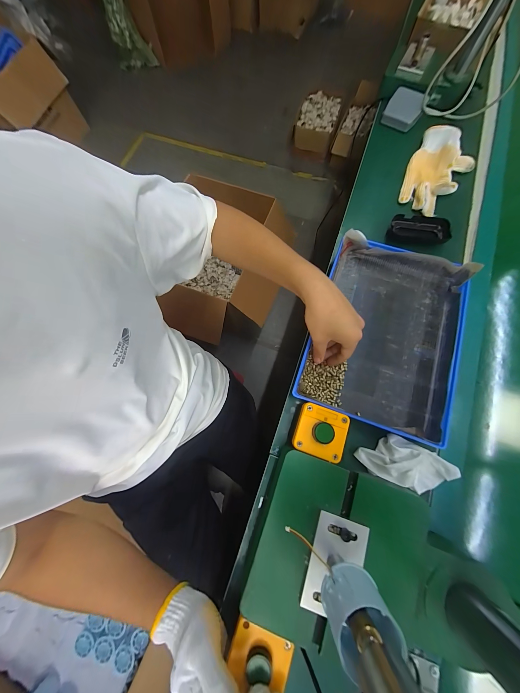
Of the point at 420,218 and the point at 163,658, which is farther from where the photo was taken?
the point at 163,658

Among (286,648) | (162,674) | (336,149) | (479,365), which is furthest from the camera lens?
(336,149)

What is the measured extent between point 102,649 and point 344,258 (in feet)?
3.760

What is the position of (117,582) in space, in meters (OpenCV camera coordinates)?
(-0.194, 0.322, 0.316)

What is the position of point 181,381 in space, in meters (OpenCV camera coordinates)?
(-0.159, 0.070, 0.471)

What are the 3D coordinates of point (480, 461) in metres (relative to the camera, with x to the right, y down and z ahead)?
(0.356, 0.185, 0.374)

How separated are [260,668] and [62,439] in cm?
33.7

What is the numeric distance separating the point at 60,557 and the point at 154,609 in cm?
15.2

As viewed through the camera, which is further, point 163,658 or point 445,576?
point 163,658

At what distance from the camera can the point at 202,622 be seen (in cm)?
27.5

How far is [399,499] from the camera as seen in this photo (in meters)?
0.307

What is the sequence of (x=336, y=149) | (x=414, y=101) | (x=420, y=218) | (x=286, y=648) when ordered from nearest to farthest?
(x=286, y=648) < (x=420, y=218) < (x=414, y=101) < (x=336, y=149)

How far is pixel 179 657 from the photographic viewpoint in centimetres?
25.5

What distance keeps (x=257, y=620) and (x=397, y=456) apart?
0.885 feet

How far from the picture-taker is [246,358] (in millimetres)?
1238

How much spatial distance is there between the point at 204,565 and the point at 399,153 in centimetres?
106.6

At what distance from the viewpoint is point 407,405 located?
0.383 meters

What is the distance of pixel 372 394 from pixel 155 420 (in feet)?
1.229

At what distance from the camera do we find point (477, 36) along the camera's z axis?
514 millimetres

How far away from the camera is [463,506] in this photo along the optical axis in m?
0.358

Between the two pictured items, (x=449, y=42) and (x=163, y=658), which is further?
(x=163, y=658)

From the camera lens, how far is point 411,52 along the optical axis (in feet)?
1.965

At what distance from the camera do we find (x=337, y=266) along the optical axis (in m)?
0.457
